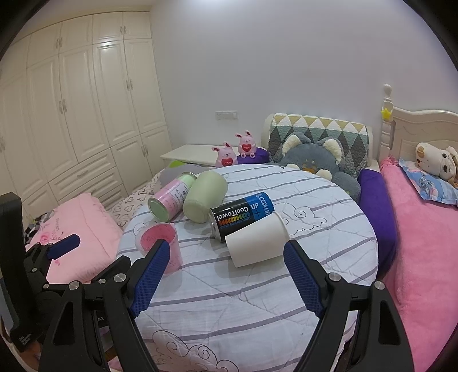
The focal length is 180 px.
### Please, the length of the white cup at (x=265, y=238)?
8.6 centimetres.

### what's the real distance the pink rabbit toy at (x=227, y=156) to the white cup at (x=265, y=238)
67.8 centimetres.

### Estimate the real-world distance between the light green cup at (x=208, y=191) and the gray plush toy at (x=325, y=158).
75.3 centimetres.

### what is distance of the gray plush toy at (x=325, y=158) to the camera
82.4 centimetres.

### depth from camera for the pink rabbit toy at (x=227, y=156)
86.4 centimetres.

